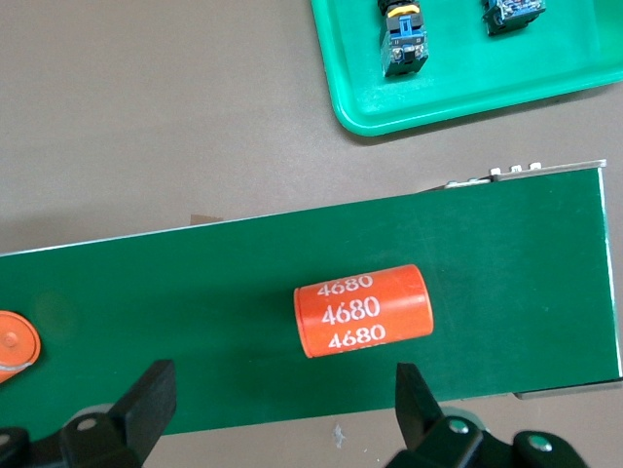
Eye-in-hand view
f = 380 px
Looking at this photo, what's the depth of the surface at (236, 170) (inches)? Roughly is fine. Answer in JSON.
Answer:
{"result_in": 13}
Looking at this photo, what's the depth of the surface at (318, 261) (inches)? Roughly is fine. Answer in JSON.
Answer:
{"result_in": 10}
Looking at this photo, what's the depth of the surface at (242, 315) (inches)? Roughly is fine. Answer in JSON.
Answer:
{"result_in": 10}
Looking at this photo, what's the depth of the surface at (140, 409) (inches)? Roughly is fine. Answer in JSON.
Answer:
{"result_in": 5}
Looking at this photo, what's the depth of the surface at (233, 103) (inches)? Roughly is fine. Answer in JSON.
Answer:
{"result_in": 13}
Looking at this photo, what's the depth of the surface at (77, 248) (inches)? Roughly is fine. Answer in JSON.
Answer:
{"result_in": 10}
